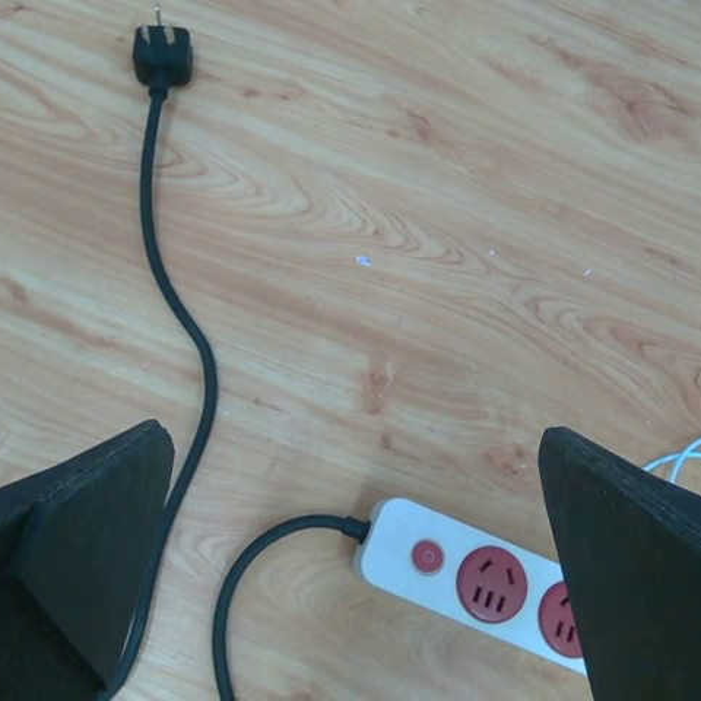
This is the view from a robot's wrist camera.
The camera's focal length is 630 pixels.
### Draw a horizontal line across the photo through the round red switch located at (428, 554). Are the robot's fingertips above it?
yes

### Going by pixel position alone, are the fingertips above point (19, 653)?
yes

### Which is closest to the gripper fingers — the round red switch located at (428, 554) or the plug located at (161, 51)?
the round red switch

